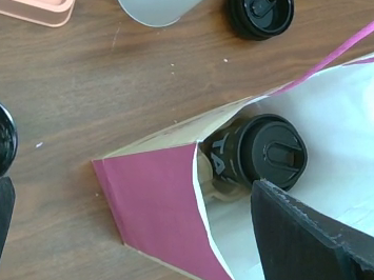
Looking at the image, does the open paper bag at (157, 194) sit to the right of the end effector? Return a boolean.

true

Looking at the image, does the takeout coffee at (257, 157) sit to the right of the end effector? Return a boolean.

true

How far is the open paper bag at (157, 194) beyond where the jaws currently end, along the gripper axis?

8.8 cm

